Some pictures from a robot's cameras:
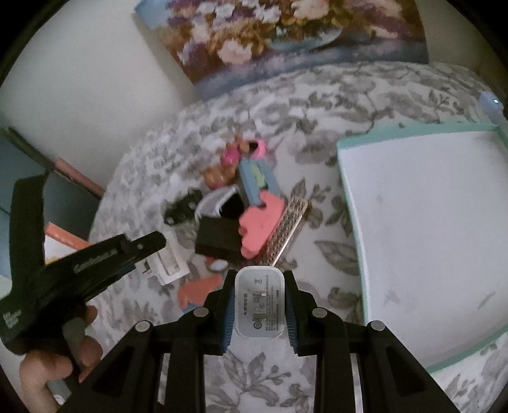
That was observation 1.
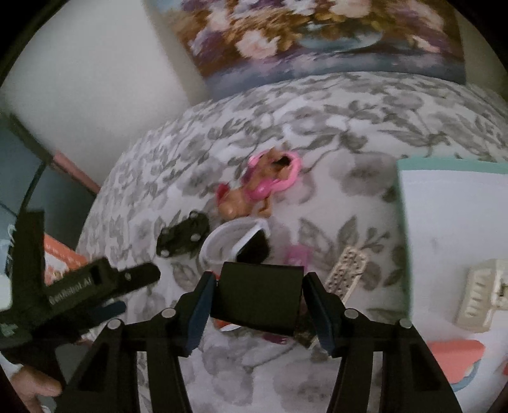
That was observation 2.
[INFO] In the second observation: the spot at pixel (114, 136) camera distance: 631 mm
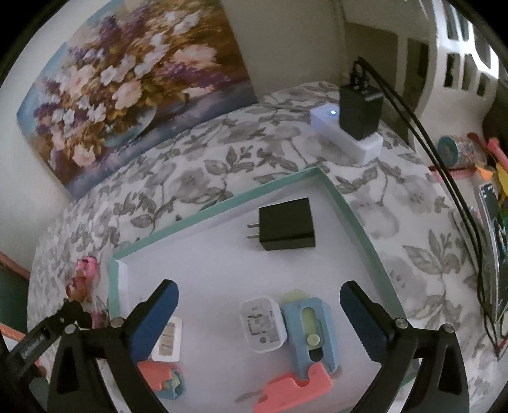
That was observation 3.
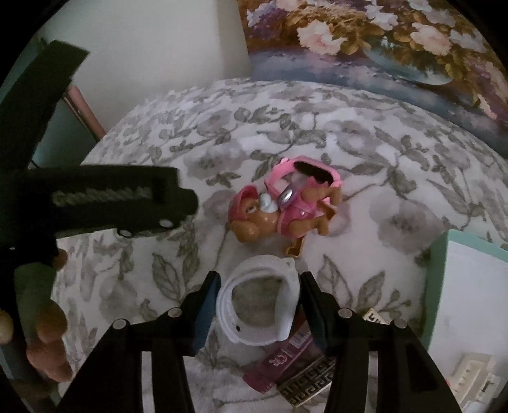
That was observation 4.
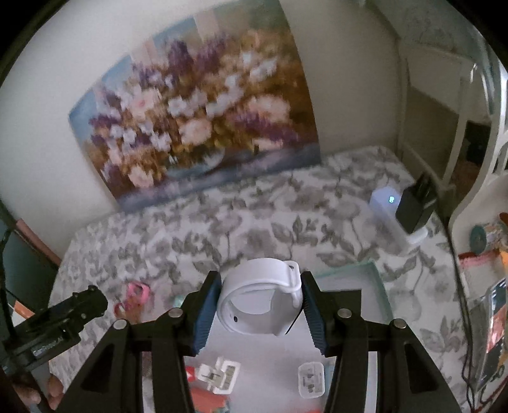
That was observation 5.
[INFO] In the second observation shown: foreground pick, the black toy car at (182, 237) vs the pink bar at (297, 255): the pink bar
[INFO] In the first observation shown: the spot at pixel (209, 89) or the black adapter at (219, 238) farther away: the spot at pixel (209, 89)
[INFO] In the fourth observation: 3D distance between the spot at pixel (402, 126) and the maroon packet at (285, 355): 295 mm
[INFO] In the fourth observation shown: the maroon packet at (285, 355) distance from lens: 103 mm
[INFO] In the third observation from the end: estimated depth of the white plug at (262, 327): 125 mm
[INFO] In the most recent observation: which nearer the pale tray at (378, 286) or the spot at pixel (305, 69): the pale tray at (378, 286)
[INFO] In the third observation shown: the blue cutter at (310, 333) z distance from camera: 136 mm
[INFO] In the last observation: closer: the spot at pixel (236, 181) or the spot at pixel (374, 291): the spot at pixel (374, 291)
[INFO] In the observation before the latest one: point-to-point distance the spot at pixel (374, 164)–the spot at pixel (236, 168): 147 mm
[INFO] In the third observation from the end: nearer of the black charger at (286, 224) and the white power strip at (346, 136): the black charger
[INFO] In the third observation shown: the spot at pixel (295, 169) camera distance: 242 mm
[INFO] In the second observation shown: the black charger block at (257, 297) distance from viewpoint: 100 mm
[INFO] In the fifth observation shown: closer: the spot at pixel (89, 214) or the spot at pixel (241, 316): the spot at pixel (241, 316)
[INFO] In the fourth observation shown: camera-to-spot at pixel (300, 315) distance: 115 mm
